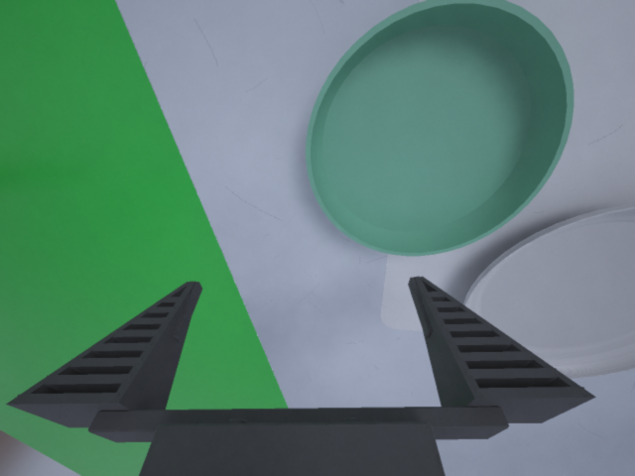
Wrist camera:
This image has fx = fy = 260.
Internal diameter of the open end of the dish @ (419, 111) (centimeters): 11.6
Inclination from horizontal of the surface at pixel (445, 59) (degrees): 0
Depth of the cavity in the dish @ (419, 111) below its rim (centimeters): 1.8
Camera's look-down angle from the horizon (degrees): 56
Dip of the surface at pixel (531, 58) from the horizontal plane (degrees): 73
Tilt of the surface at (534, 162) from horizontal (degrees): 76
